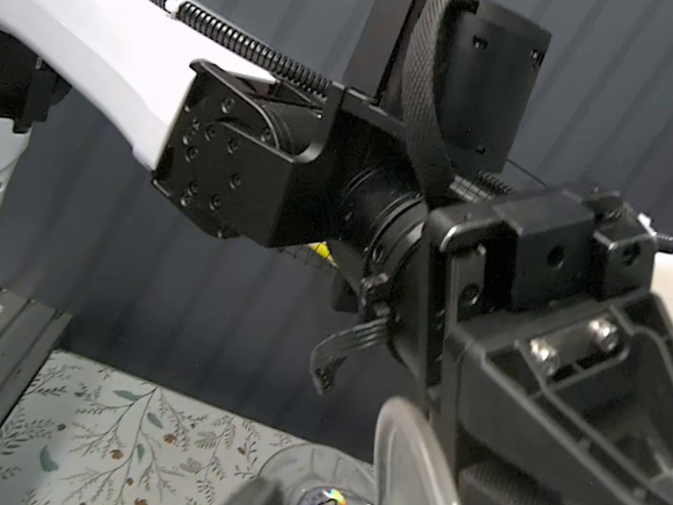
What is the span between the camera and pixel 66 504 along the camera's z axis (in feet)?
2.25

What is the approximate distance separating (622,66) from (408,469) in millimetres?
649

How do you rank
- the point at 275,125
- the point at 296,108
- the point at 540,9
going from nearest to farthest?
the point at 275,125 < the point at 296,108 < the point at 540,9

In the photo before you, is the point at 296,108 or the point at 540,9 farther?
the point at 540,9

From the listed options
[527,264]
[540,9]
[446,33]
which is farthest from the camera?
[540,9]

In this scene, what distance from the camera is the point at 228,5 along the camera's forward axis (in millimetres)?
678

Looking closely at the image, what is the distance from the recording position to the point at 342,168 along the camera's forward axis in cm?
26.4

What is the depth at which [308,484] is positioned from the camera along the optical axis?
2.701 ft

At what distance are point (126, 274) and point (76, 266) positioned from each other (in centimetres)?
5.1

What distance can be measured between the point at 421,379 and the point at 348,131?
0.354ft

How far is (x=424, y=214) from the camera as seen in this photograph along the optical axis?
0.740ft

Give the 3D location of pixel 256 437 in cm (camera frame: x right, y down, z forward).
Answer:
(-8.2, 20.2, 84.0)

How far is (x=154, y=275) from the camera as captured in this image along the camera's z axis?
829mm

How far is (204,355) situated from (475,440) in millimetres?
737

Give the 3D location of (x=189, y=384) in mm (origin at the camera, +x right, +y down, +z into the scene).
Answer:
(-169, 149, 898)

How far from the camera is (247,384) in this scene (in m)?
0.90

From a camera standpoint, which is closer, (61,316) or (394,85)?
(394,85)

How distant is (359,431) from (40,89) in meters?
0.62

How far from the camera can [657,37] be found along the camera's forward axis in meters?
0.66

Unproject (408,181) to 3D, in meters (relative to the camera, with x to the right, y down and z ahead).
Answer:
(0.029, -0.027, 0.248)

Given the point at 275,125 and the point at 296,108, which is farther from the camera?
the point at 296,108

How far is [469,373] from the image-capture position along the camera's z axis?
0.523ft

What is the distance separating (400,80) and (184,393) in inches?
28.82
